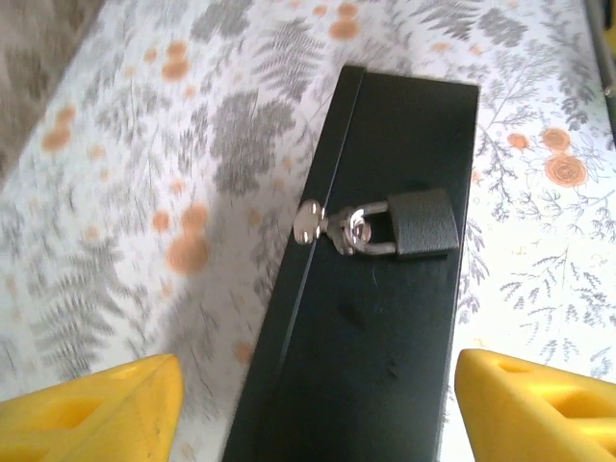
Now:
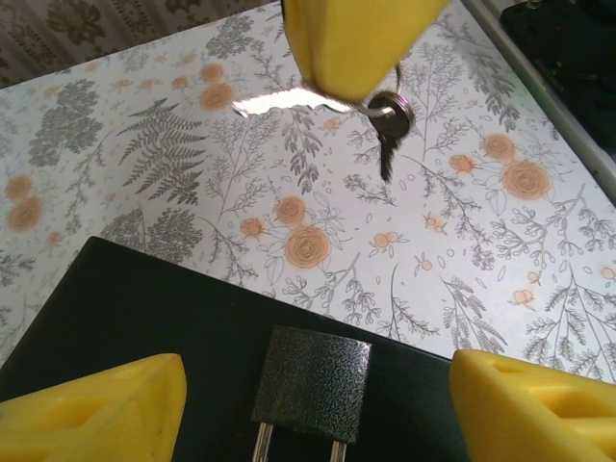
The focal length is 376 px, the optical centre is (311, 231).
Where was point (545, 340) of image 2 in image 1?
[520, 284]
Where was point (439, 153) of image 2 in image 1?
[503, 128]
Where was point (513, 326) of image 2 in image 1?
[500, 266]
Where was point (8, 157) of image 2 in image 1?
[176, 25]
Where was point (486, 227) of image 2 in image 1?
[514, 193]
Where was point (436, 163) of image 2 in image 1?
[497, 134]
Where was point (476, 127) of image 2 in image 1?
[544, 118]
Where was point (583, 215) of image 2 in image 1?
[600, 212]
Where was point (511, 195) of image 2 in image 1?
[547, 178]
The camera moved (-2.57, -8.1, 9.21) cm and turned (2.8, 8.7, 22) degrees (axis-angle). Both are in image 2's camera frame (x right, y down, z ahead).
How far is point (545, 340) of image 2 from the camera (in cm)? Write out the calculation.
Match in image 1: (520, 284)
Lens distortion: small
Corrected for the turn = (520, 284) rotated by (-2.8, -8.7, -22) degrees = (460, 232)
Parallax in y = 232 - 340 = -108 px
Pixels from centre = 232 - 231 = 1 px
Depth = (focal length * move down - pixels from centre * move ahead) / parallax = (376 * (-8.1) - 1 * 9.21) / (-108) = (-3045.6 - 9.21) / (-108) = -3054.81 / (-108) = 28.3 cm
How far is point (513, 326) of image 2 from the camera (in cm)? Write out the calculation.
Match in image 1: (500, 266)
Lens distortion: small
Corrected for the turn = (500, 266) rotated by (-2.8, -8.7, -22) degrees = (437, 223)
Parallax in y = 223 - 326 = -103 px
Pixels from centre = 223 - 231 = -8 px
Depth = (focal length * move down - pixels from centre * move ahead) / parallax = (376 * (-8.1) - (-8) * 9.21) / (-103) = (-3045.6 - (-73.68)) / (-103) = -2971.92 / (-103) = 28.9 cm
